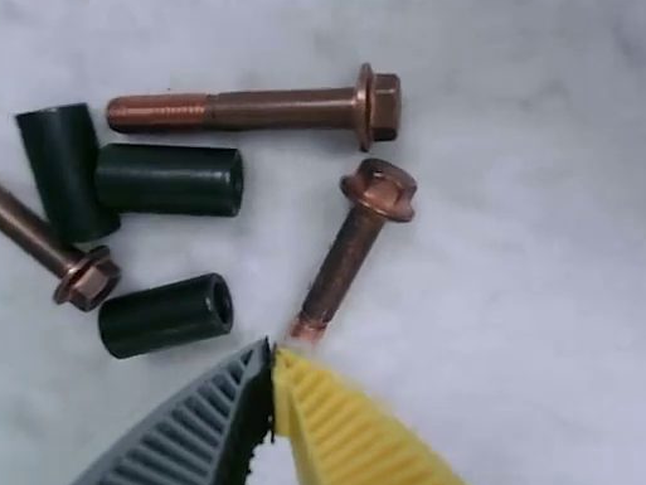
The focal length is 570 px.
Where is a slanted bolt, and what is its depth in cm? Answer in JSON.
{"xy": [15, 219], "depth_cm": 15.1}
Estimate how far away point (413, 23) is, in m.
0.137
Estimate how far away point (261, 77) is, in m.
0.144
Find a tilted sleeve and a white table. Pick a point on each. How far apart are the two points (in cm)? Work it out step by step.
Tilted sleeve: pixel (66, 169), depth: about 13.9 cm
White table: pixel (563, 194), depth: about 14.9 cm
Difference in the image plane: about 12.5 cm
Depth difference = 14.9 - 13.9 = 1.0 cm
Distance = sqrt(difference in the image plane^2 + depth difference^2) = sqrt(12.5^2 + 1.0^2) = 12.5 cm
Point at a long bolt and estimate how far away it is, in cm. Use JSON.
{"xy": [242, 108], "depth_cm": 13.4}
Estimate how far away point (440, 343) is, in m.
0.166
